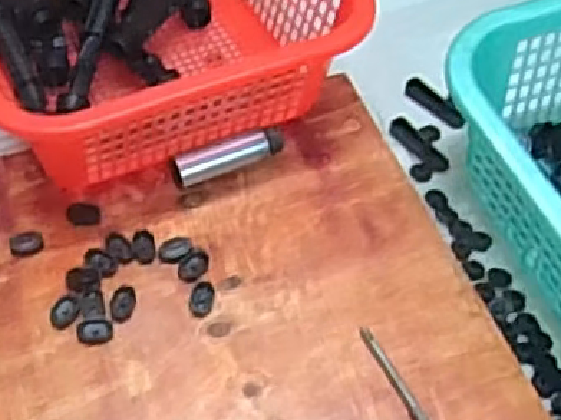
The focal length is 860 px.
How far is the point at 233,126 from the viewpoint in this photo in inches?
22.78

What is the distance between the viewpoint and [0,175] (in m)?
0.565

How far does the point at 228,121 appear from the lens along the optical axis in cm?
57.2

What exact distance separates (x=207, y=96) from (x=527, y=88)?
21.1 cm

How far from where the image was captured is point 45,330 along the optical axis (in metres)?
0.498

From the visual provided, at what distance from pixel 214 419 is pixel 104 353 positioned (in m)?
0.075

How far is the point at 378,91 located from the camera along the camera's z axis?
0.650m

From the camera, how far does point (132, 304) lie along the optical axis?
1.682 feet

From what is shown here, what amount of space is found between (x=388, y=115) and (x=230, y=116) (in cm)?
12.5

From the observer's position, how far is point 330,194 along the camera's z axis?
1.899ft

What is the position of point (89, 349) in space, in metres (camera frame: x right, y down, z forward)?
(-0.113, 0.082, 0.494)

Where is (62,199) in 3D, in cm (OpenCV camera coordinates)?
(-14.5, -0.7, 55.8)

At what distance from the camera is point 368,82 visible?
655 millimetres

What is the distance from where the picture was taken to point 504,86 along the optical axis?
58.7cm

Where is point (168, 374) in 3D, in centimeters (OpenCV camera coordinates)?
(-6.6, 9.5, 49.0)
